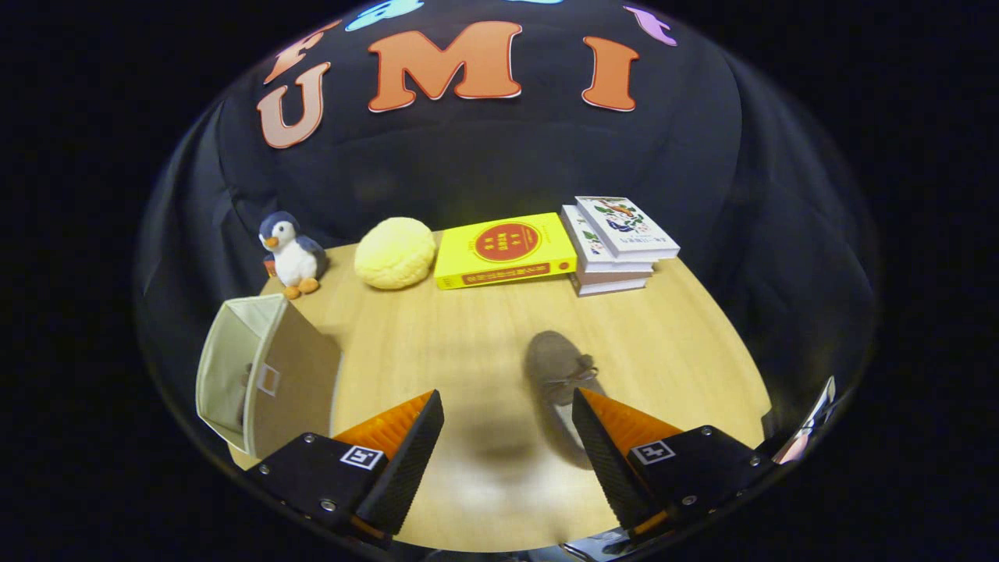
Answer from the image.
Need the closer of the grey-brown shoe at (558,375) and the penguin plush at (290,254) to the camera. The grey-brown shoe.
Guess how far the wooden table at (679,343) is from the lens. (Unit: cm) Around 37.1cm.
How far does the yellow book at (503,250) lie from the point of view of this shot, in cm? Around 48.2cm.
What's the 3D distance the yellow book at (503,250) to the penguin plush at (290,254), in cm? Around 48.4cm.
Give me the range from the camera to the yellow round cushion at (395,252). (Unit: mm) Around 418mm.
